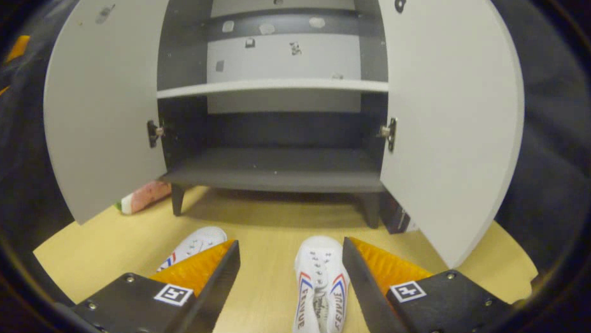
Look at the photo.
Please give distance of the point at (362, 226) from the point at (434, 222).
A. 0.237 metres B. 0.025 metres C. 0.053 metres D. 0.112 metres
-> A. 0.237 metres
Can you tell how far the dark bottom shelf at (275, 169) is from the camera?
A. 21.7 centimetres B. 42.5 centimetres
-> B. 42.5 centimetres
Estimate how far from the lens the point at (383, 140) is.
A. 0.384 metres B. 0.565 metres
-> A. 0.384 metres
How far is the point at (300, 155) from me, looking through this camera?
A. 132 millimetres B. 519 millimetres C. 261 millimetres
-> B. 519 millimetres
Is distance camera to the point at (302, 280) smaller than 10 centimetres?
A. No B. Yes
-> A. No
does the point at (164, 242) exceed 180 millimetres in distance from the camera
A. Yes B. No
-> A. Yes
